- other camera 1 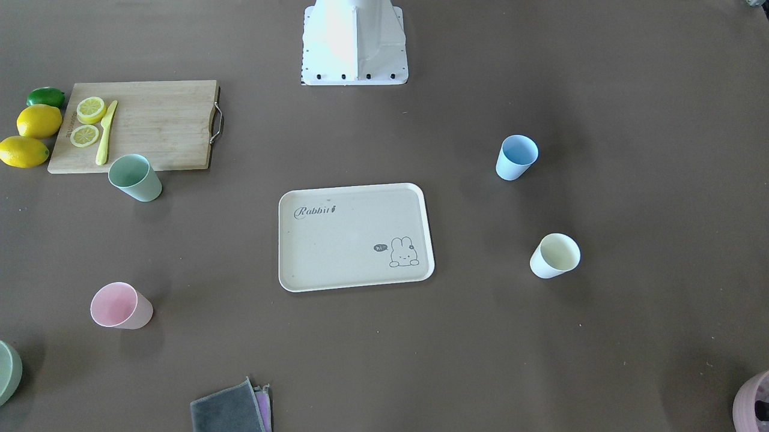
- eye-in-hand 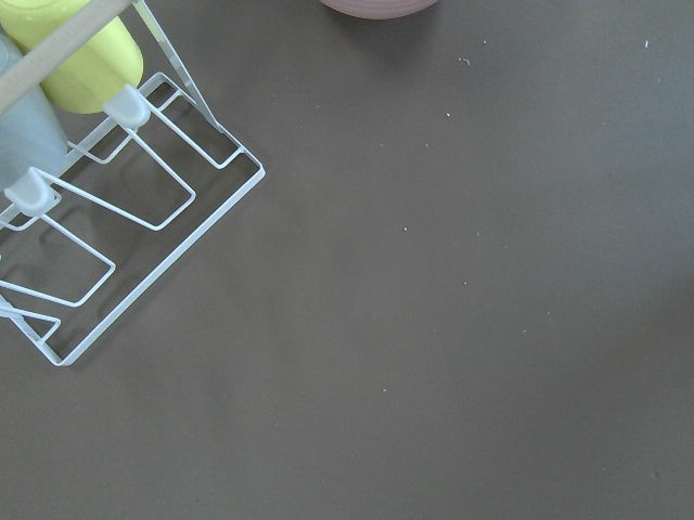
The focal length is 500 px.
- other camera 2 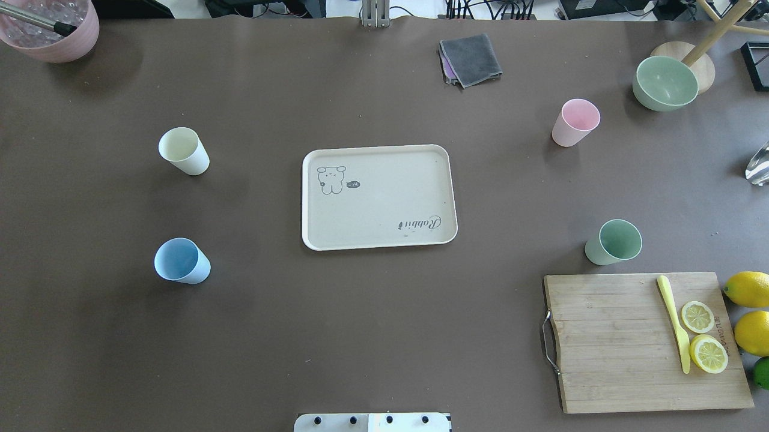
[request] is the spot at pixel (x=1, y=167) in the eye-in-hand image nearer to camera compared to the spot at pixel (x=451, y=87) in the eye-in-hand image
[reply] yep
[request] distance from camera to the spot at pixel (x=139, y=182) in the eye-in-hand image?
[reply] 43.3 centimetres
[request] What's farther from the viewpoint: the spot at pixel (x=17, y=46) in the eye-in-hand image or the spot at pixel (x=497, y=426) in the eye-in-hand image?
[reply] the spot at pixel (x=497, y=426) in the eye-in-hand image
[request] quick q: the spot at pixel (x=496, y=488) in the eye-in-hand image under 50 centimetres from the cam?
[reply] yep
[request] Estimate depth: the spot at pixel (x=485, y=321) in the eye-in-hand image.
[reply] 40.8 centimetres
